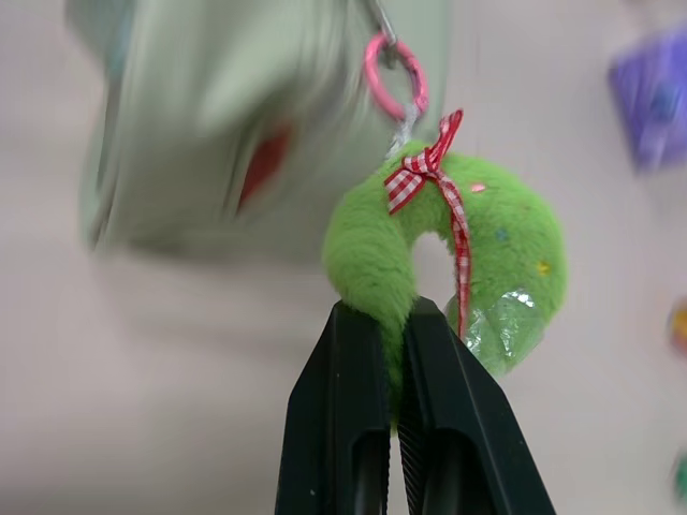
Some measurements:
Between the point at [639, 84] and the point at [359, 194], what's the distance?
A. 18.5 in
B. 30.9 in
A. 18.5 in
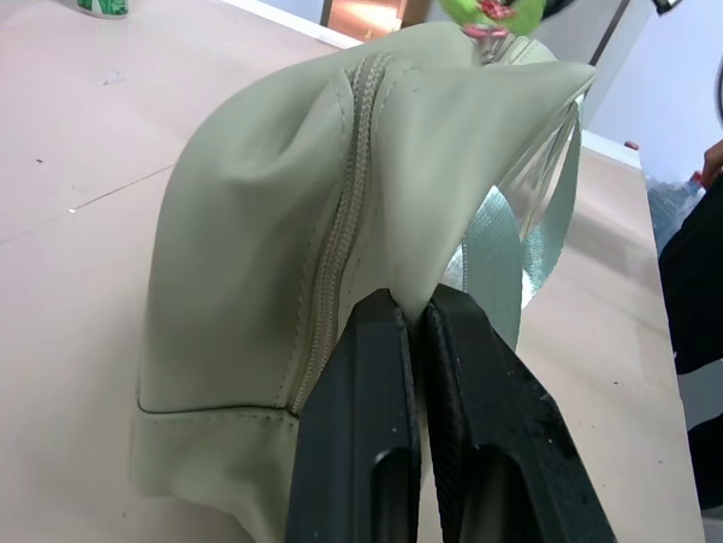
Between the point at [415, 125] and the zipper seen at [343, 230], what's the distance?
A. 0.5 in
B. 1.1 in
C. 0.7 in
B. 1.1 in
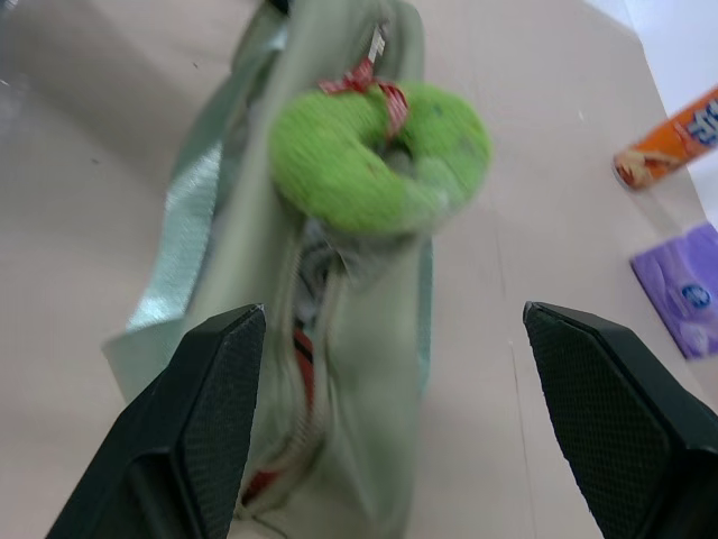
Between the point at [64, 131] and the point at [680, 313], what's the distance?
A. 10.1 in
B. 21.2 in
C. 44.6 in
B. 21.2 in
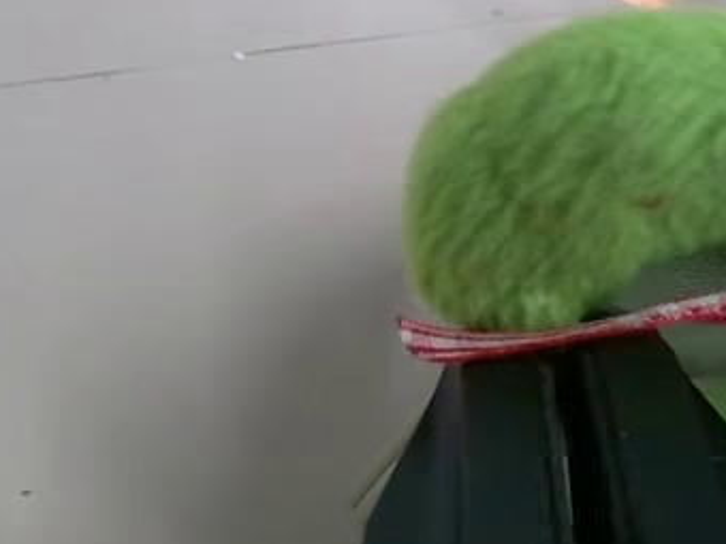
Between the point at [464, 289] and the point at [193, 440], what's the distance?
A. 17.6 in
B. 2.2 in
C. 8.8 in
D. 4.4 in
D. 4.4 in
